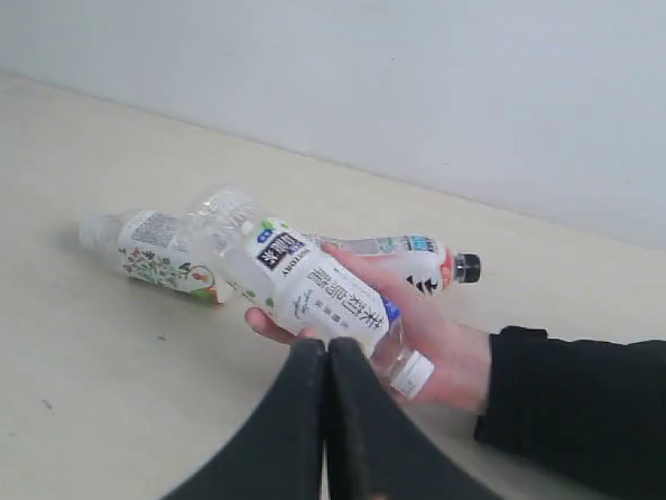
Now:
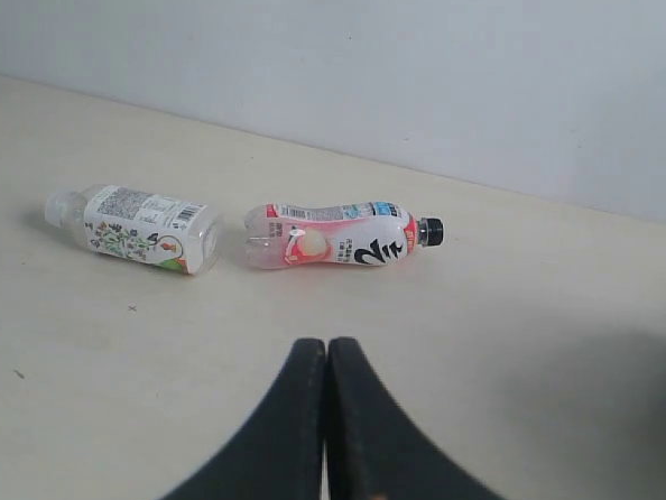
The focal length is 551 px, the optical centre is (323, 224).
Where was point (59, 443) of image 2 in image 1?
[87, 482]
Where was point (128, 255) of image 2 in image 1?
[160, 281]
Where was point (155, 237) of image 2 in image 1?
[187, 266]
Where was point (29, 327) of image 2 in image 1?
[60, 356]
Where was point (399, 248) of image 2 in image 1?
[434, 285]
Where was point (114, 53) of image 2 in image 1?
[151, 69]
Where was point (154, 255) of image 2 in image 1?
[185, 283]
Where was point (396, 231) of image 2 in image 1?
[432, 267]
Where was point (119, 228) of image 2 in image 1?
[152, 255]
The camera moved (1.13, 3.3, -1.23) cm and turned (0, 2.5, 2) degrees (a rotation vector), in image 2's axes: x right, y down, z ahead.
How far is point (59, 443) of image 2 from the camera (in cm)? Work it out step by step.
Match in image 1: (87, 482)
Lens distortion: small
Corrected for the turn = (87, 482) rotated by (0, -2.5, -2) degrees = (67, 496)
Disparity in y = 496 − 443 = 53 px
Pixels from centre = 496 − 224 = 272 px
Depth = (focal length × move down − pixels from centre × move ahead) ÷ disparity = (551 × 3.3 − 272 × (-1.23)) ÷ 53 = (1818.3 − (-334.56)) ÷ 53 = 2152.86 ÷ 53 = 40.6 cm
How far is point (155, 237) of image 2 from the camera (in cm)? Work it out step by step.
Match in image 1: (187, 266)
Lens distortion: small
Corrected for the turn = (187, 266) rotated by (0, -2.5, -2) degrees = (163, 272)
Disparity in y = 272 − 237 = 35 px
Pixels from centre = 272 − 224 = 48 px
Depth = (focal length × move down − pixels from centre × move ahead) ÷ disparity = (551 × 3.3 − 48 × (-1.23)) ÷ 35 = (1818.3 − (-59.04)) ÷ 35 = 1877.34 ÷ 35 = 53.6 cm
